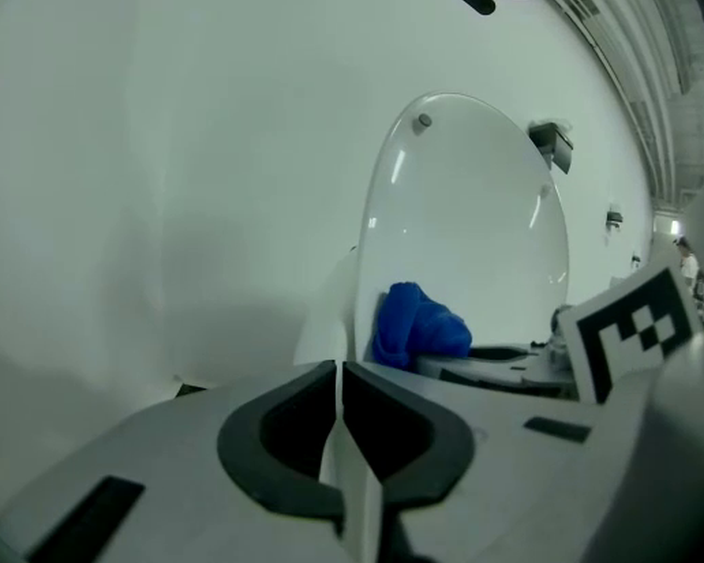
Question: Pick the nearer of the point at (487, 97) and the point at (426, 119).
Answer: The point at (426, 119)

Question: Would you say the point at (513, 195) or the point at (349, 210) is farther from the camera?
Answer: The point at (349, 210)

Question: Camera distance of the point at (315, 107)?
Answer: 361 mm

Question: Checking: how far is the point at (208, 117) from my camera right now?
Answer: 308 mm

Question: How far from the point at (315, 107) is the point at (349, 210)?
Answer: 254 mm

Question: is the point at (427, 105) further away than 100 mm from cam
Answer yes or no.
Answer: Yes

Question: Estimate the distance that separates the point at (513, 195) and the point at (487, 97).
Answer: 531 mm

